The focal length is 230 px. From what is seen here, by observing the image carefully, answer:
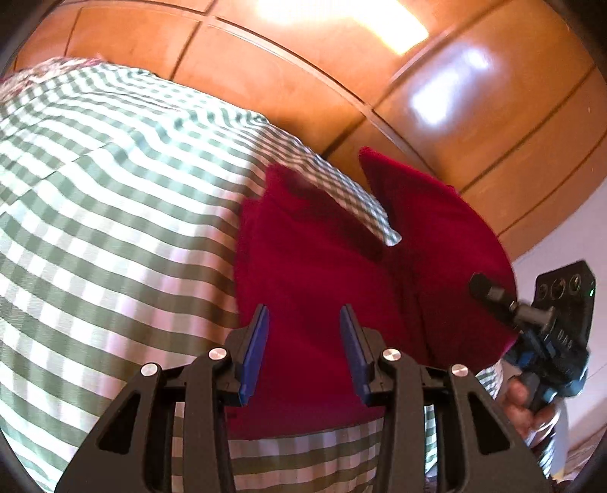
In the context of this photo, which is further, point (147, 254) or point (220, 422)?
point (147, 254)

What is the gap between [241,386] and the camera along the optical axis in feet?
0.220

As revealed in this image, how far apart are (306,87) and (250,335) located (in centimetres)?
46.5

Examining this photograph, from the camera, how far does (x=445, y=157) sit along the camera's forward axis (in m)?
0.487

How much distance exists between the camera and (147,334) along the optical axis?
12.7cm

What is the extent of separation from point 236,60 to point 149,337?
0.471m

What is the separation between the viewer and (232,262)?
202mm

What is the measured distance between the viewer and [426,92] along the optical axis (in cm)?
35.9

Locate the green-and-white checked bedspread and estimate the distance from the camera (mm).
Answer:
[113,227], 144 mm

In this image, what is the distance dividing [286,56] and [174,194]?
0.352 meters

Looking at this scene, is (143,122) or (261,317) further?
(143,122)

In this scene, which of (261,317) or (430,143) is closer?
(261,317)

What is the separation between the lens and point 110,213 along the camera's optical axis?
0.146 meters

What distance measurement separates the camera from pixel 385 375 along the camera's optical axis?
6.9cm

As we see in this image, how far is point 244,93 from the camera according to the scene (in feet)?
1.246

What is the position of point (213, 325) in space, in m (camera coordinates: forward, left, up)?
(0.159, 0.065, -0.053)

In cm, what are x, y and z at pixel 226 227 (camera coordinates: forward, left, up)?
(21.5, 7.1, 2.6)

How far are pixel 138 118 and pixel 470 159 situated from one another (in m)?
0.728
